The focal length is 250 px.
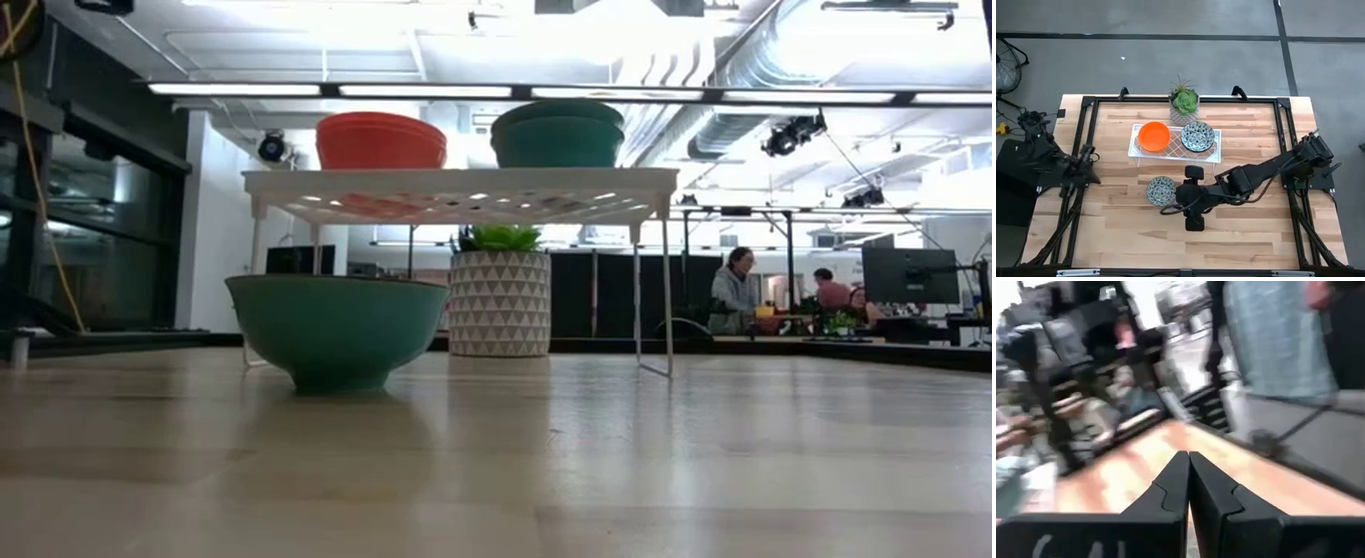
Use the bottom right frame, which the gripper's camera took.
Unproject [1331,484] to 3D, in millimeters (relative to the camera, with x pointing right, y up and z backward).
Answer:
(251, -108, -422)

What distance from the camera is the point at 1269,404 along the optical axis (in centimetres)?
289.4

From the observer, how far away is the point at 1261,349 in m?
3.000

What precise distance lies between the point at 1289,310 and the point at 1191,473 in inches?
112.06

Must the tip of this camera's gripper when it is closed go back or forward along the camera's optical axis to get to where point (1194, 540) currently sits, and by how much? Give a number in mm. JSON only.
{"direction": "forward", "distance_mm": 306}

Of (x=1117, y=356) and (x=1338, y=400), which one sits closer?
(x=1117, y=356)

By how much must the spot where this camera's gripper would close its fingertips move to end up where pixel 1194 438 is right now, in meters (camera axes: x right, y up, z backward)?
(0.036, -0.035, -0.627)

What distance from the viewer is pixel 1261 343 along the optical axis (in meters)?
2.955

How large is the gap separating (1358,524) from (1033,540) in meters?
0.046

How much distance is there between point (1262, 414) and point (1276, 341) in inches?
32.66

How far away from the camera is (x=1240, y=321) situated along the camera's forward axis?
9.866 ft

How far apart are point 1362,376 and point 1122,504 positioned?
2.413 metres

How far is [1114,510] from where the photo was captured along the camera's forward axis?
0.558 meters

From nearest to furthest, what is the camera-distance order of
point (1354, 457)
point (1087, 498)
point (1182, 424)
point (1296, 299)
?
point (1087, 498)
point (1182, 424)
point (1354, 457)
point (1296, 299)

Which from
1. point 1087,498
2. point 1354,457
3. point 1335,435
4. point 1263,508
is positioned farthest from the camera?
point 1335,435

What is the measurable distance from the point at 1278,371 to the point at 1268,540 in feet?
10.447

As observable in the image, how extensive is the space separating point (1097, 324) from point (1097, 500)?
44.2 centimetres

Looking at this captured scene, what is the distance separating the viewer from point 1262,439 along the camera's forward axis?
511 mm

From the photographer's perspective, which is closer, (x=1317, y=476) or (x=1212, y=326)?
(x=1317, y=476)

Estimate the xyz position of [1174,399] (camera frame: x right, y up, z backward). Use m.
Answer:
(-0.020, 0.065, -0.825)

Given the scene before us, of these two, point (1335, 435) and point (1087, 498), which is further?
point (1335, 435)

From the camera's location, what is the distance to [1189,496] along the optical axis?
3.35 inches

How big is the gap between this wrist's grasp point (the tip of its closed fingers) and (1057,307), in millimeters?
381

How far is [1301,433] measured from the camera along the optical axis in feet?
7.044

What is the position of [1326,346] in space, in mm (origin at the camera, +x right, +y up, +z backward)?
(1304, 655, -2269)

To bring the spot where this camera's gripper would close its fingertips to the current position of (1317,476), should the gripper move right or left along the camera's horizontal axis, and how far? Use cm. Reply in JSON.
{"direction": "right", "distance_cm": 23.5}

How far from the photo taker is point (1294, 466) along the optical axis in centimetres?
48.2
